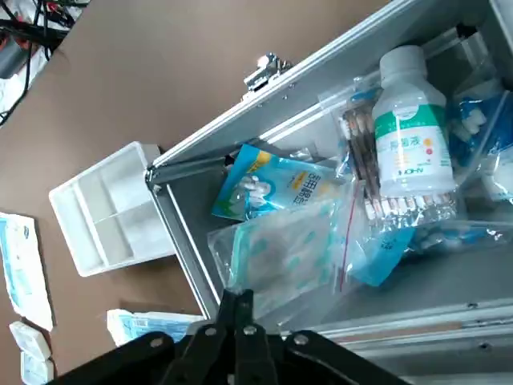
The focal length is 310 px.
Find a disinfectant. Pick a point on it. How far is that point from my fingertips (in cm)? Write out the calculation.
Where the fingertips would meet: pixel (240, 302), depth ~ 15.6 cm
Disinfectant: pixel (409, 112), depth ~ 19.3 cm
Forward = object depth - fingertip depth = 19.3 - 15.6 = 3.7 cm
Right of the fingertips ~ 10.3 cm
Down from the fingertips ~ -10.5 cm
Total distance = sqrt(forward**2 + right**2 + down**2) = sqrt(3.7**2 + 10.3**2 + (-10.5)**2) = 15.2 cm
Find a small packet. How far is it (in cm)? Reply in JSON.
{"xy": [264, 184], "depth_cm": 27.8}
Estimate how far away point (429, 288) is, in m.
0.193
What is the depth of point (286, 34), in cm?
29.3
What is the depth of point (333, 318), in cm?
21.1
